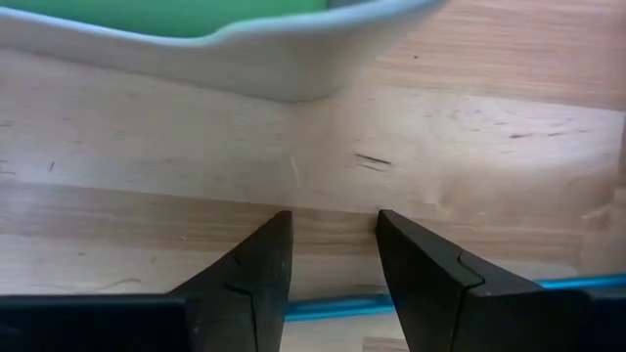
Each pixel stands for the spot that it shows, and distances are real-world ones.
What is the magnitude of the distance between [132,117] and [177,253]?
4.8 centimetres

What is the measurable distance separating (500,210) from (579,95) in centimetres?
4.7

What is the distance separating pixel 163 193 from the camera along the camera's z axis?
108 millimetres

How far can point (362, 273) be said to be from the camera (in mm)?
109

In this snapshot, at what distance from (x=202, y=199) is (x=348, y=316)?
0.06 meters

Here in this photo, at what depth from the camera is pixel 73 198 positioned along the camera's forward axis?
0.353 feet

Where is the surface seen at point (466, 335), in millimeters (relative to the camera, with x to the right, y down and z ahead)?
(30, 32, 62)

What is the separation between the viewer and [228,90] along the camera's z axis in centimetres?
10.5

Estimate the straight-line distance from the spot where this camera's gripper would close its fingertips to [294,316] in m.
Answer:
0.04

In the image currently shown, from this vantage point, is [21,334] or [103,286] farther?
[103,286]

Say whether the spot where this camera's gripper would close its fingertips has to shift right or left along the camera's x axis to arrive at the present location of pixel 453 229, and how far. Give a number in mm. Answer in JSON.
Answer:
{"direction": "right", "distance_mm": 38}

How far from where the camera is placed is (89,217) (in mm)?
108

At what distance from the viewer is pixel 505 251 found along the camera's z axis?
0.11 metres

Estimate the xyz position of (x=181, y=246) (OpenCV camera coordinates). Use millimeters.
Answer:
(-44, 25, 109)

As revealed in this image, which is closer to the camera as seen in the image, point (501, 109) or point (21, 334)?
point (21, 334)

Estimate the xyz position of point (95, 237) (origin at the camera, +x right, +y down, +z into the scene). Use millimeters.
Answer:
(-74, 22, 108)

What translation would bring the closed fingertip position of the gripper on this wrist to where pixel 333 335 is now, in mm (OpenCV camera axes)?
(-3, 38, 1)

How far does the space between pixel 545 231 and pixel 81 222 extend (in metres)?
0.16

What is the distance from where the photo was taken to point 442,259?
0.237 ft

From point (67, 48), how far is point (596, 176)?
0.18 meters

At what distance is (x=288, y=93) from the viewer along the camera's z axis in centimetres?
10.4

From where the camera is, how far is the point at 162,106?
4.17 inches

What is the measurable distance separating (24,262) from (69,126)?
0.05 m

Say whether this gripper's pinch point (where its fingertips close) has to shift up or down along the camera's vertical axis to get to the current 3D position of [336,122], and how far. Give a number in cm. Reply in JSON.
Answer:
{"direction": "up", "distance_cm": 3.5}
